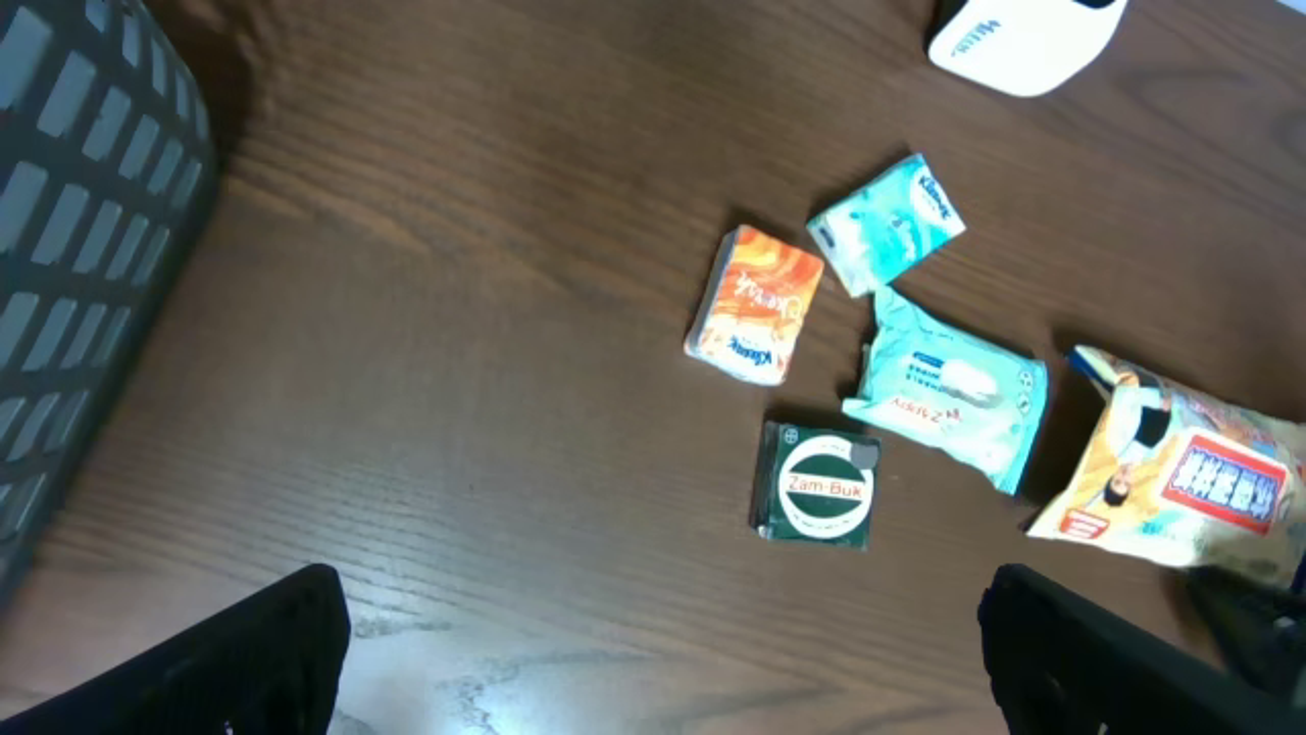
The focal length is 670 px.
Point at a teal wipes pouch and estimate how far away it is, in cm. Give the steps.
Location: (953, 395)
Opposite edges: (866, 352), (1035, 433)
Size in the image = √((1035 − 866)² + (433 − 352)²) = 187 px
Actual size ≈ 11.2 cm
Depth = focal length × actual size / size in the image = 670 × 11.2 / 187 = 40.1 cm
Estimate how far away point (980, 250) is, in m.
0.414
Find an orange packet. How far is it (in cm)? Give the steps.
Location: (764, 282)
Opposite edges: (729, 373), (779, 241)
Size in the image = √((779 − 729)² + (373 − 241)²) = 141 px
Actual size ≈ 7.5 cm
Depth = focal length × actual size / size in the image = 670 × 7.5 / 141 = 35.6 cm
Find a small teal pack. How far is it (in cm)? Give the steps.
Location: (882, 231)
Opposite edges: (832, 263), (943, 190)
Size in the image = √((943 − 832)² + (263 − 190)²) = 133 px
Actual size ≈ 7.6 cm
Depth = focal length × actual size / size in the image = 670 × 7.6 / 133 = 38.3 cm
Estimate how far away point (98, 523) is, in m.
0.306
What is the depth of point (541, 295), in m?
0.354
